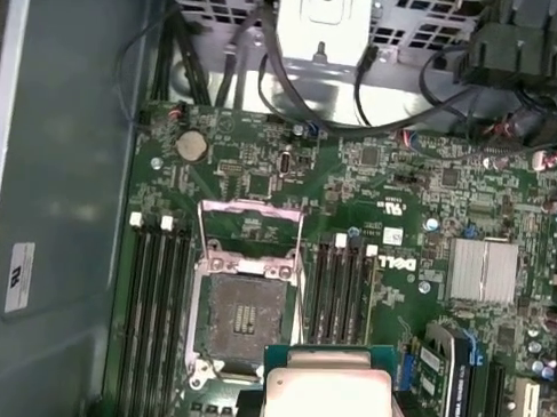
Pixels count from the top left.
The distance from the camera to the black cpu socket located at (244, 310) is 30.9cm.
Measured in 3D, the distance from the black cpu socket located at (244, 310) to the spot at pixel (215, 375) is 4.8cm.
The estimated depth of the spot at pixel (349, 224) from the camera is 31.3cm.
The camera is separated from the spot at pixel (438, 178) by 31.3cm.
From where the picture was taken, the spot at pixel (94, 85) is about 24.9cm away.
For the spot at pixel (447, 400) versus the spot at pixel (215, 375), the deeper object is the spot at pixel (215, 375).
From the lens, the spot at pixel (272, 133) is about 31.9cm away.
